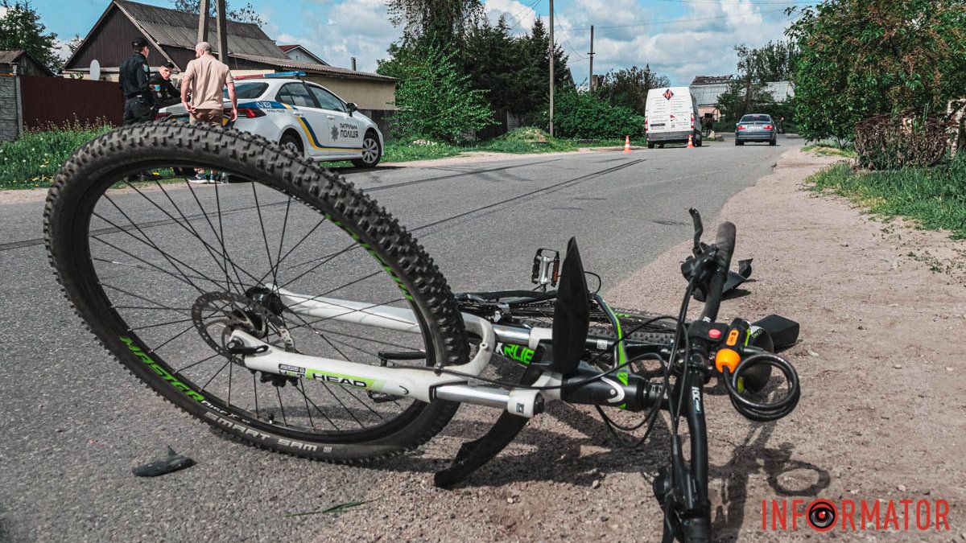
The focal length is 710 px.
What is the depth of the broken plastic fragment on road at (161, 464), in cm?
234.4
